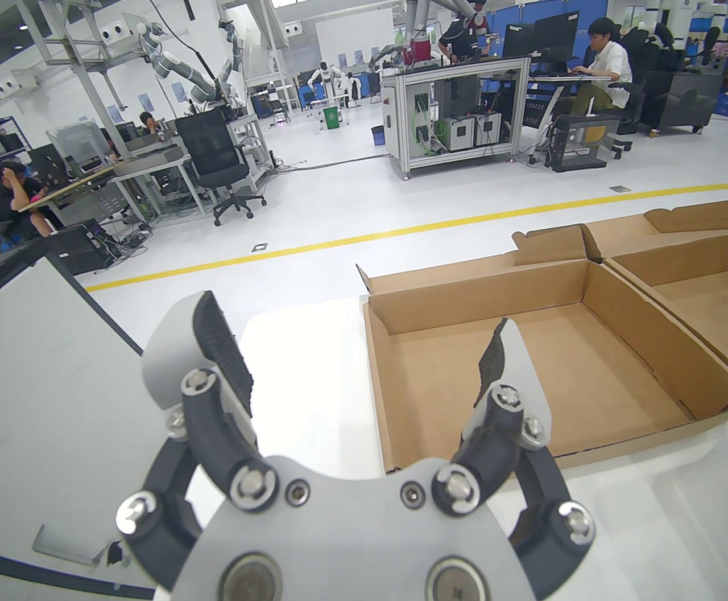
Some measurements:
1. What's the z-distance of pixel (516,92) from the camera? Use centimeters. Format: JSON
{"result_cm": 249}
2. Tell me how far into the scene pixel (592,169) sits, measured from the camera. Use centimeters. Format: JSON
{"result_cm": 239}
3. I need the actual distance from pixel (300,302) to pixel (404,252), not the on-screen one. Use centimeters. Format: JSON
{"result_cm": 79}
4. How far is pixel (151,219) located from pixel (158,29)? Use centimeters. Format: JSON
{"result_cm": 206}
